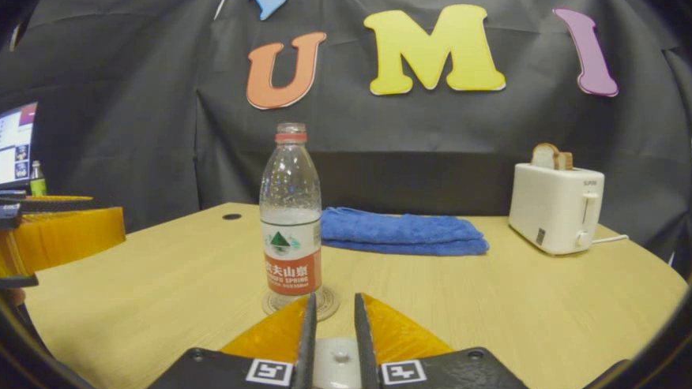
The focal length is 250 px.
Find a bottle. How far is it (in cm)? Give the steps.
Location: (291, 191)
Edges: (260, 216), (320, 211)
Span in pixels = sqrt((320 - 260)^2 + (216 - 211)^2) = 60 px
Physical span ≈ 6.0 cm
Depth = focal length * physical span / span in pixels = 250 * 6.0 / 60 = 25.0 cm
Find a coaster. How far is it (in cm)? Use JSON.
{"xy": [274, 301], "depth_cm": 26.4}
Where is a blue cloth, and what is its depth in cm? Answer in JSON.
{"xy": [408, 234], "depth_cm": 44.6}
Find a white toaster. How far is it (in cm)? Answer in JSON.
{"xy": [554, 195], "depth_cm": 30.6}
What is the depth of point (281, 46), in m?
0.78
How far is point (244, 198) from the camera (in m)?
0.88
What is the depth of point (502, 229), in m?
0.49
